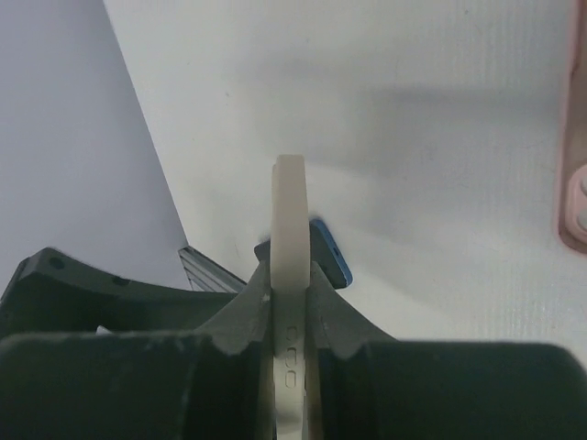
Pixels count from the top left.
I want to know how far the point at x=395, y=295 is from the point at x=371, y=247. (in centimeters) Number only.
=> 4.4
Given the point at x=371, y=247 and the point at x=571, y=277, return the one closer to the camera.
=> point at x=571, y=277
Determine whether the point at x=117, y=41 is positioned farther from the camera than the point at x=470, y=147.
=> yes
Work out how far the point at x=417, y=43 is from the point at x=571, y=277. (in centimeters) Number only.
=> 14.6
